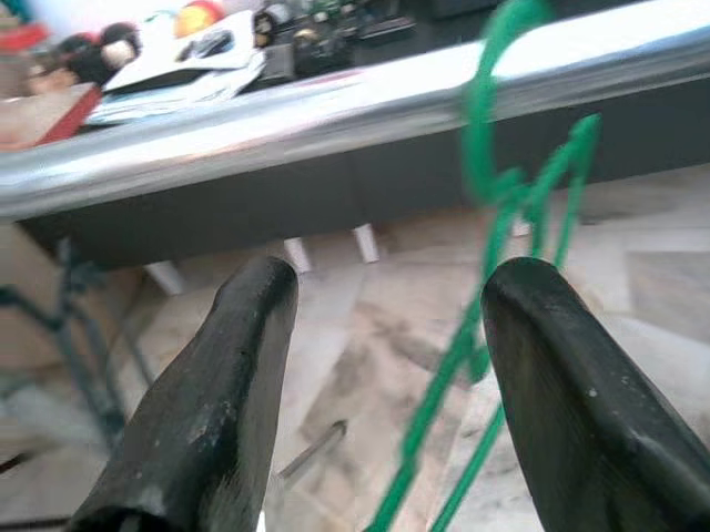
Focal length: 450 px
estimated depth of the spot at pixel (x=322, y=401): 93 cm
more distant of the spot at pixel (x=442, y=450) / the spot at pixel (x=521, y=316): The spot at pixel (x=442, y=450)
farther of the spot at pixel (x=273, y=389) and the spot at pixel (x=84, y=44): The spot at pixel (x=84, y=44)
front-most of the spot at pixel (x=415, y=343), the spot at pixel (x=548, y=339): The spot at pixel (x=548, y=339)
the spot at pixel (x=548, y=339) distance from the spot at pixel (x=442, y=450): 81 cm
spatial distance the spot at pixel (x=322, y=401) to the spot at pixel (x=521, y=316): 89 cm
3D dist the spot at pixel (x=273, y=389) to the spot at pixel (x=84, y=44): 122 cm
